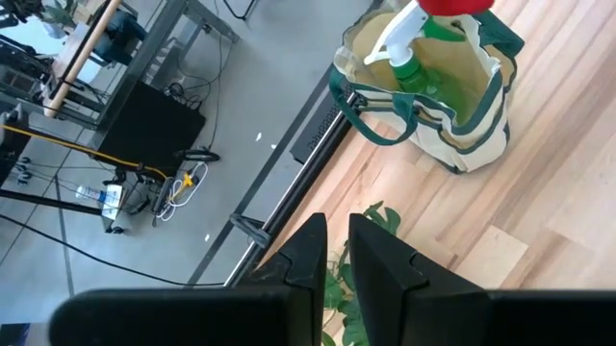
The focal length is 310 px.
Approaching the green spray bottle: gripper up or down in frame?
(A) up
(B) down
(A) up
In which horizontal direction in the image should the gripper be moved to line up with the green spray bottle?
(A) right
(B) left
(A) right
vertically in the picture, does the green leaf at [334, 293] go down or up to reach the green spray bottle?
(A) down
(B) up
(B) up
